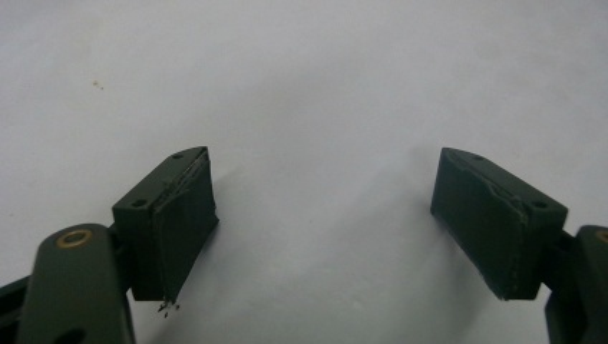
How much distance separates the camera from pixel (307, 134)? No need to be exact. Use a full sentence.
From where the picture was taken, pixel (307, 134) is about 5 in away.

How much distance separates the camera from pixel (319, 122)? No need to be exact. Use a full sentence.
From where the picture was taken, pixel (319, 122) is about 5 in away.

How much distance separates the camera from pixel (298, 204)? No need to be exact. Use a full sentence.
From where the picture was taken, pixel (298, 204) is about 4 in away.

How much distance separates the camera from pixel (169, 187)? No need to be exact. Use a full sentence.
From where the picture was taken, pixel (169, 187) is about 3 in away.

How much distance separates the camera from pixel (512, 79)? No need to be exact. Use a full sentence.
From where the picture was taken, pixel (512, 79) is about 5 in away.

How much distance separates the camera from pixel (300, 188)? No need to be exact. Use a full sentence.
From where the picture was taken, pixel (300, 188) is about 4 in away.

